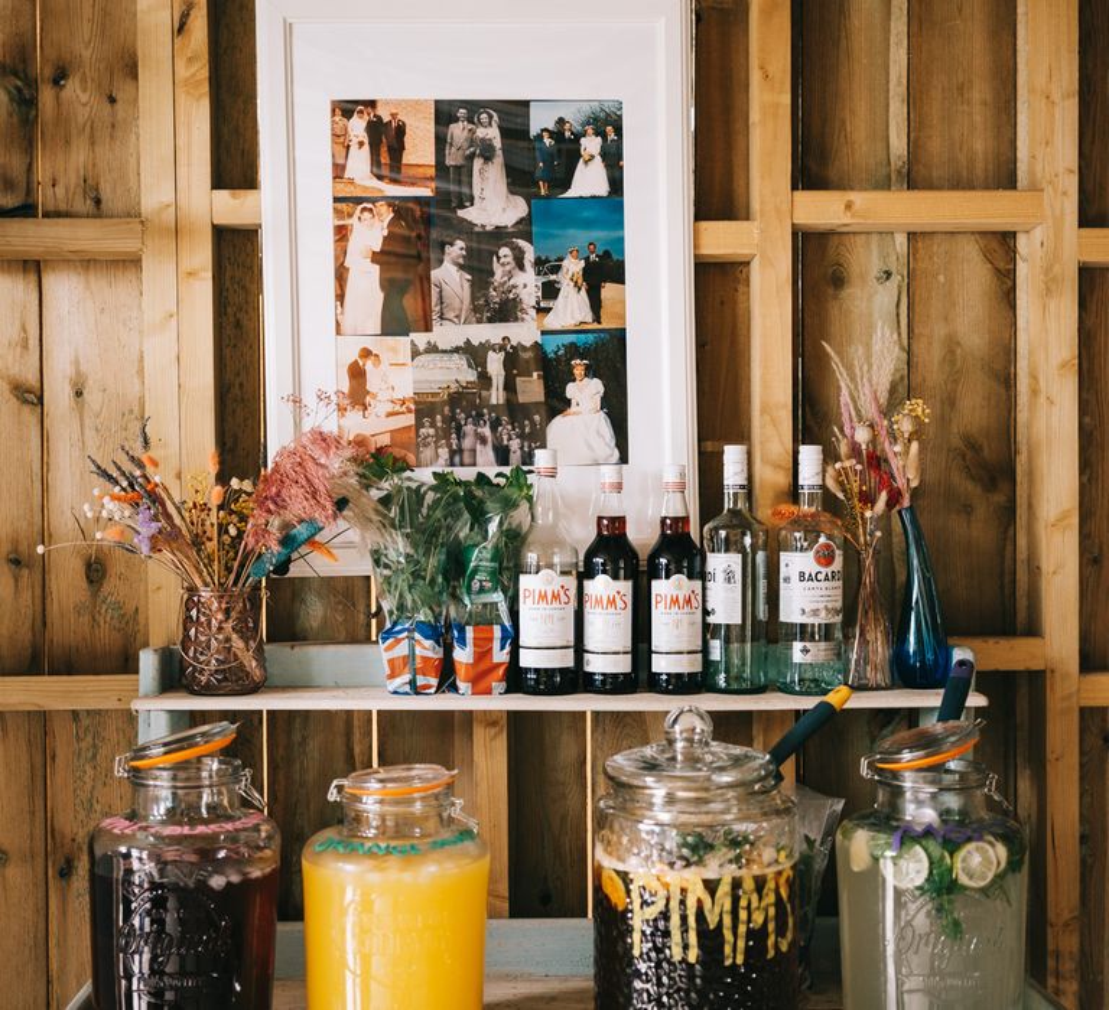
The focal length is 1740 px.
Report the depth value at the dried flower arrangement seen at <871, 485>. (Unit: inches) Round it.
The camera is 91 in from the dried flower arrangement seen at <871, 485>.

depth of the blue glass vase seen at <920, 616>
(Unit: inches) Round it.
That's 89 in.

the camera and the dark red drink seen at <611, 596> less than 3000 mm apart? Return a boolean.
true

